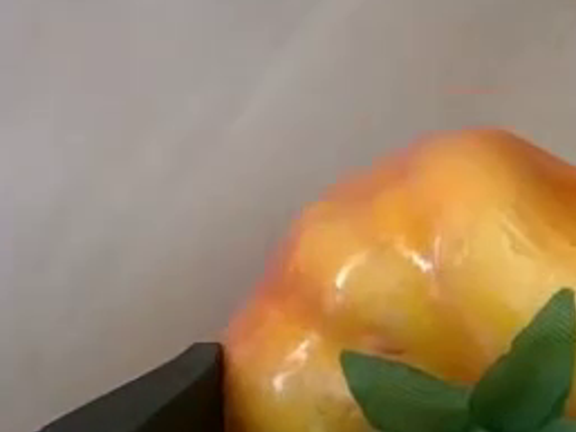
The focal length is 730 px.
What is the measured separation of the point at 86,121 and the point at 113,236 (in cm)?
2.6

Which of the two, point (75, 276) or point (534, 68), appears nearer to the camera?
point (75, 276)

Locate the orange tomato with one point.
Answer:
(467,374)

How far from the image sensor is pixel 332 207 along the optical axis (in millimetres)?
99

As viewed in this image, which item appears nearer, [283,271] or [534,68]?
[283,271]

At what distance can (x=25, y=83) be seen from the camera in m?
0.167

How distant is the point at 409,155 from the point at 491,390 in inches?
1.36

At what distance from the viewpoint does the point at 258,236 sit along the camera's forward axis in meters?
0.174

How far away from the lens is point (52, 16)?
0.558 feet

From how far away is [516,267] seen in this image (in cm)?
8.6

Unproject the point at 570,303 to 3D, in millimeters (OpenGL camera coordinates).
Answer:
(34, -11, -84)

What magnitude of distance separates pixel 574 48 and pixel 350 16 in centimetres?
6.6

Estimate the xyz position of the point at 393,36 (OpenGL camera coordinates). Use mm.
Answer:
(28, 46, -187)

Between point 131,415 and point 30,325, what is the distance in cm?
8.8

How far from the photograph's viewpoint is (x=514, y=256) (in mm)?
86

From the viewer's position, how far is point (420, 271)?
8.9cm

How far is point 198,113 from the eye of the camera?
6.87 inches

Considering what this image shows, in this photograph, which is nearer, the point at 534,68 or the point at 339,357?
the point at 339,357
